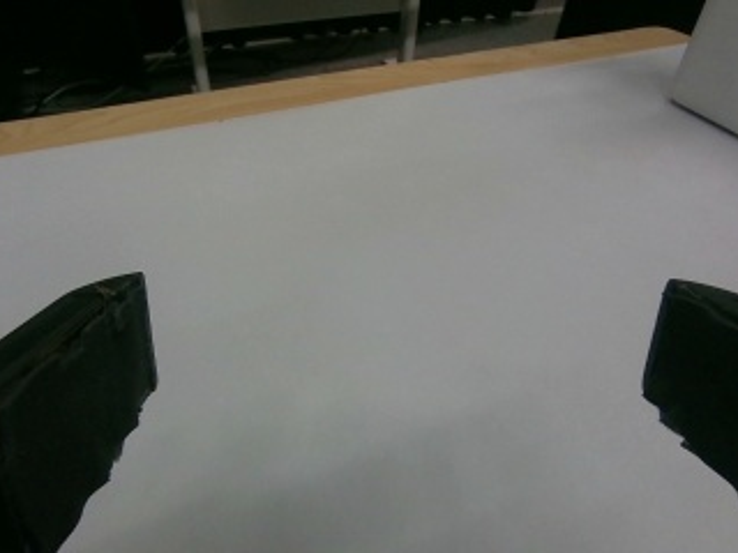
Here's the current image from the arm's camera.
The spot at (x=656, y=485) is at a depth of 19.0 cm.
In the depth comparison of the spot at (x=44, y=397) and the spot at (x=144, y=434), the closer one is the spot at (x=44, y=397).
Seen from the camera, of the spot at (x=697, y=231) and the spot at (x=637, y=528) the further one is the spot at (x=697, y=231).
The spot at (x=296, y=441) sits 19.2 cm from the camera.
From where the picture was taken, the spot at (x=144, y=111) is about 40.8 cm away.
